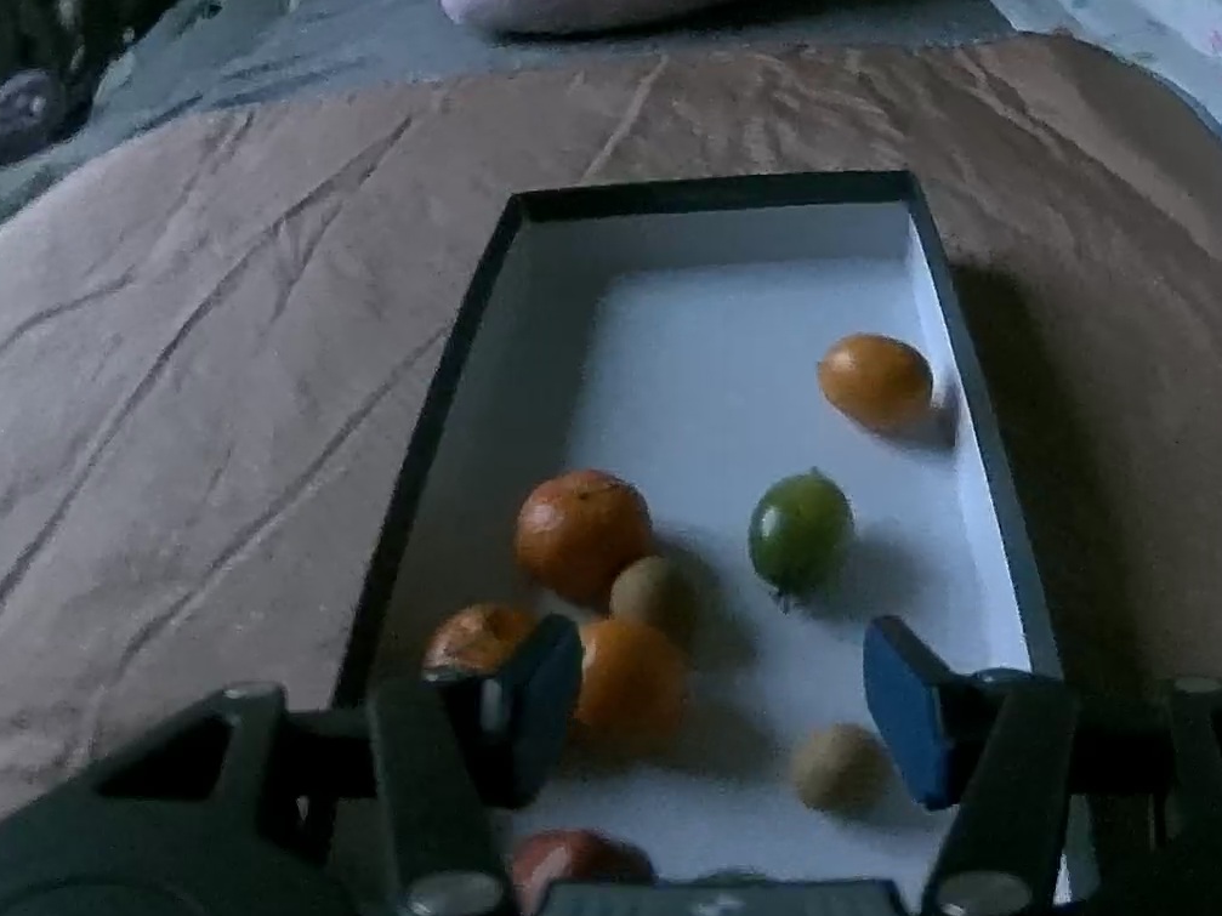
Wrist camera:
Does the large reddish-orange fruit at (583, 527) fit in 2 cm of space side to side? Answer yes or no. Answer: no
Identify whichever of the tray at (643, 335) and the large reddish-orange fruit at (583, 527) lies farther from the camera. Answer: the tray
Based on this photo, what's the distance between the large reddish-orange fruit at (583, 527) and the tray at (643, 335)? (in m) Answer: 0.123 m
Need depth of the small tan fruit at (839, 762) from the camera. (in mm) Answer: 205 mm
